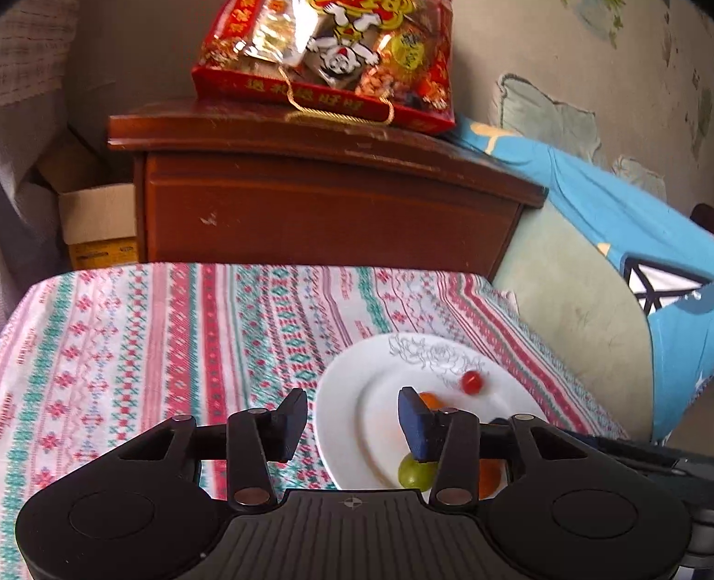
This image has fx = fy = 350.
What's the z-distance of the cardboard box at (99, 220) from the camera? Measure in centimeters. Leave out the unit.

35.0

What's the z-distance of the blue pillow at (631, 210) from the camera? Measure in centimeters. Leave out the unit.

28.8

What's the z-distance of the red snack bag at (325, 54) from the camera? Measure in centimeters. Leave out the unit.

39.8

What's the z-distance of the brown wooden cabinet at (330, 215) from the camera? Measure in centimeters. Leave out the unit.

33.7

What's the z-distance of the white plate at (348, 387) from the camera? Measure in centimeters. Leave out the unit.

25.0

What's the z-distance of the blurred red cherry tomato at (472, 382) from the camera? Measure in centimeters. Leave out the unit.

28.4

From the camera, how far is the green grape at (415, 472)? Measure in centimeters. Leave out the unit.

18.4

